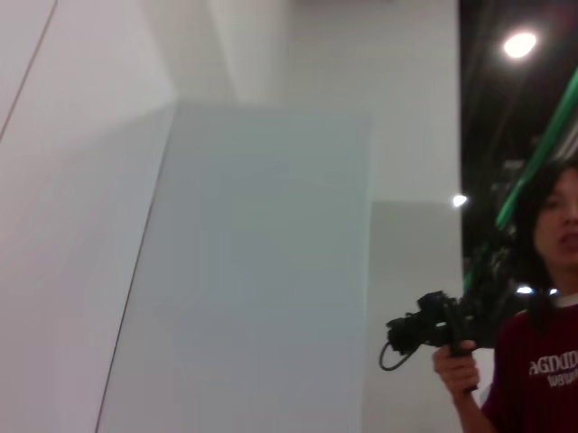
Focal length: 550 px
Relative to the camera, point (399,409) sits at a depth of 168 centimetres.
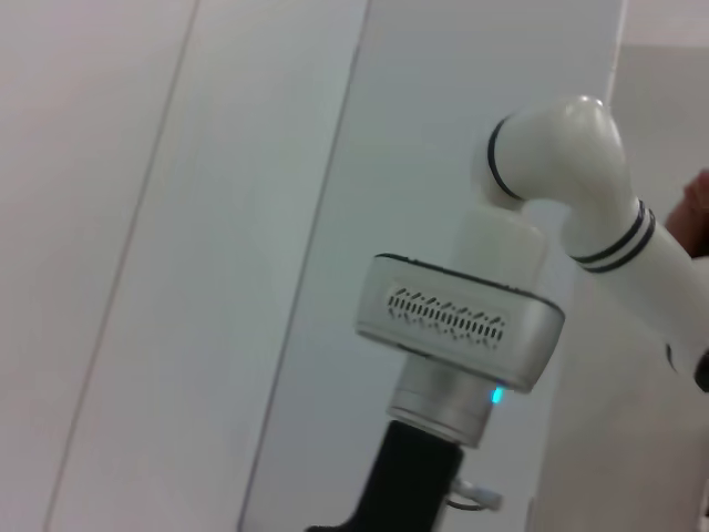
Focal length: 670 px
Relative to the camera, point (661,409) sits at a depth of 169 centimetres.
